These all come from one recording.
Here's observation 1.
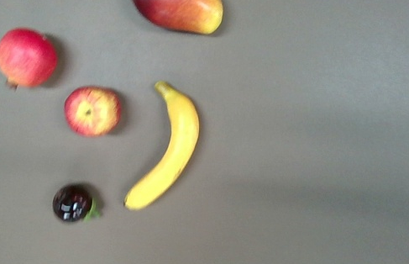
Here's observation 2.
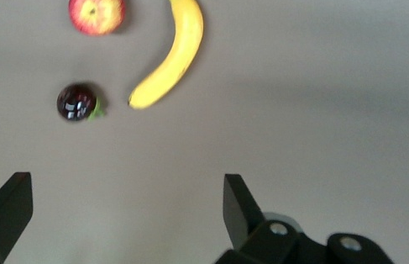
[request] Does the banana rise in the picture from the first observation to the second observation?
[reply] Yes.
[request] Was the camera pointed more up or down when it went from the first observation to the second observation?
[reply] Down.
